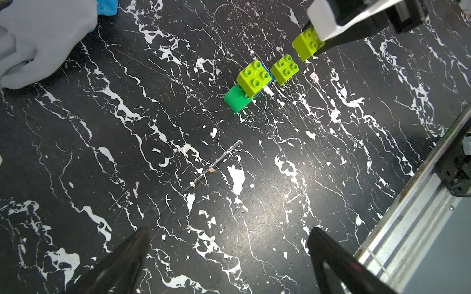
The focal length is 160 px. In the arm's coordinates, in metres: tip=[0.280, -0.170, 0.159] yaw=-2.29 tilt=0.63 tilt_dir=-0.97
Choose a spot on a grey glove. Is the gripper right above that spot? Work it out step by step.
Grey glove: pixel (43, 27)
Spot straight below the gripper: (212, 196)
Error right in the picture ≈ -0.209 m
Error up in the picture ≈ 0.200 m
Picture right, in the arm's axes = (cos(yaw), sin(yaw)) = (cos(-2.29), sin(-2.29)) = (-0.659, -0.752)
Picture up, in the arm's axes = (-sin(yaw), cos(yaw)) = (0.752, -0.659)
Move = error right × picture right + error up × picture up = -0.209 × (-0.659, -0.752) + 0.200 × (0.752, -0.659) = (0.288, 0.025) m
Goal = tip + move = (0.280, -0.170) + (0.288, 0.025) = (0.568, -0.145) m
Length of the move = √(0.288² + 0.025²) = 0.289 m
Lined up (within 0.02 m)? 0.289 ≥ 0.02, so no
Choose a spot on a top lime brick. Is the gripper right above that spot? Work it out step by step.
Top lime brick: pixel (254, 78)
Spot straight below the gripper: (212, 196)
Error right in the picture ≈ 0.047 m
Error up in the picture ≈ 0.144 m
Picture right, in the arm's axes = (cos(yaw), sin(yaw)) = (cos(-2.29), sin(-2.29)) = (-0.659, -0.752)
Picture up, in the arm's axes = (-sin(yaw), cos(yaw)) = (0.752, -0.659)
Move = error right × picture right + error up × picture up = 0.047 × (-0.659, -0.752) + 0.144 × (0.752, -0.659) = (0.077, -0.130) m
Goal = tip + move = (0.280, -0.170) + (0.077, -0.130) = (0.357, -0.300) m
Length of the move = √(0.077² + (-0.130)²) = 0.151 m
Lined up (within 0.02 m)? 0.151 ≥ 0.02, so no
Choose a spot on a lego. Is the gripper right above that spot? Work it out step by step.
Lego: pixel (283, 69)
Spot straight below the gripper: (212, 196)
Error right in the picture ≈ 0.098 m
Error up in the picture ≈ 0.170 m
Picture right, in the arm's axes = (cos(yaw), sin(yaw)) = (cos(-2.29), sin(-2.29)) = (-0.659, -0.752)
Picture up, in the arm's axes = (-sin(yaw), cos(yaw)) = (0.752, -0.659)
Move = error right × picture right + error up × picture up = 0.098 × (-0.659, -0.752) + 0.170 × (0.752, -0.659) = (0.063, -0.186) m
Goal = tip + move = (0.280, -0.170) + (0.063, -0.186) = (0.343, -0.356) m
Length of the move = √(0.063² + (-0.186)²) = 0.196 m
Lined up (within 0.02 m)? 0.196 ≥ 0.02, so no
